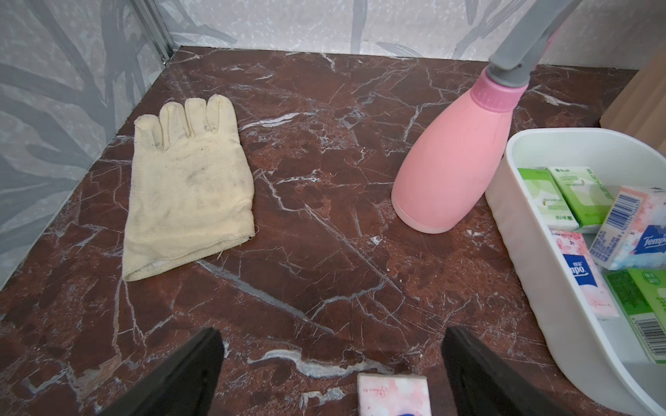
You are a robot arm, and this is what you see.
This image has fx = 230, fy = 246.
(1) From the camera's view, to which side is the pink spray bottle @ x=452, y=161 displaced from the gripper, left or right?
Solution: right
(2) After turning the printed photo 180 degrees, which side of the pink packet @ x=570, y=240 is the glove on, left or right?
Solution: right
(3) With pixel x growing to the right, is the x of the pink spray bottle @ x=452, y=161 minus the x of the green packet @ x=588, y=197 negative or positive?
Solution: negative
(4) The pink packet @ x=570, y=240 is not as close as the glove to which side edge of the photo, left or right?
Solution: left
(5) Trimming the image from the bottom edge upward, which of the pink spray bottle @ x=452, y=161 or the pink packet @ x=570, y=240 stays visible longer?
Solution: the pink spray bottle
(6) If the left side of the image is trimmed away right up to the gripper, is the green packet @ x=588, y=197 removed?
Solution: no
